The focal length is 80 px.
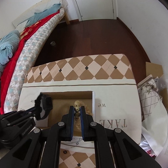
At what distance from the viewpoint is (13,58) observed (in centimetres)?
45.2

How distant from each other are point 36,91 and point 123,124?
0.39 m

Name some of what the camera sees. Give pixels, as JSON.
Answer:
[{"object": "bead bracelet", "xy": [77, 109]}]

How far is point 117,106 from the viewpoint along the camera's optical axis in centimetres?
24.8

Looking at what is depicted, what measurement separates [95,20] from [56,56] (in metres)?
1.35

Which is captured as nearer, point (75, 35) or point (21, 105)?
point (21, 105)

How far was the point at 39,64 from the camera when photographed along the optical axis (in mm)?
1094

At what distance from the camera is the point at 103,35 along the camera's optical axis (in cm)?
111.3

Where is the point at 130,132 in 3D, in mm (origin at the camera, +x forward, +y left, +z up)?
(200, -162, -158)

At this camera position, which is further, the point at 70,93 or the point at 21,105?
the point at 21,105

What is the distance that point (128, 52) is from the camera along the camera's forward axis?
2.950 feet

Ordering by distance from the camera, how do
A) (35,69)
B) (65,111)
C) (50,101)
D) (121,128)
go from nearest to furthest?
(50,101) < (121,128) < (65,111) < (35,69)

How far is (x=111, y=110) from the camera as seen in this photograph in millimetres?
245

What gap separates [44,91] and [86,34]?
1276 millimetres

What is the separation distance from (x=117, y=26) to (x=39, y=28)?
1.43 meters

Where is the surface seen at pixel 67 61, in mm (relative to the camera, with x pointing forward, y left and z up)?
(367, 79, 108)

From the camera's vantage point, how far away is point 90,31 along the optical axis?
1231 millimetres

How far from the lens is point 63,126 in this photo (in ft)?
0.23
